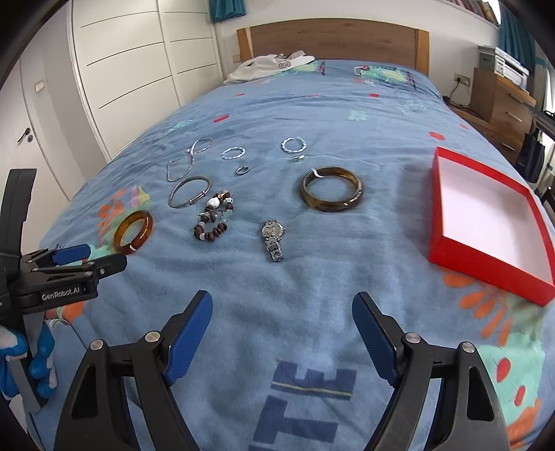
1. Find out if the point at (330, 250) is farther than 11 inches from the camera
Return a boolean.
False
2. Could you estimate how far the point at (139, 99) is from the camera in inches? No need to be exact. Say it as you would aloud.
Thirty-five inches
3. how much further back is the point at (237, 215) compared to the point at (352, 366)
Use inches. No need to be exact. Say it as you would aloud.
Five inches
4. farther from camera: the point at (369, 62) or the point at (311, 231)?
The point at (369, 62)
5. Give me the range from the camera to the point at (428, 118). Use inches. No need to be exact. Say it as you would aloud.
Eighteen inches
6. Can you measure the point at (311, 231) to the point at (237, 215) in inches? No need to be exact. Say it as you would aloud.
Four inches
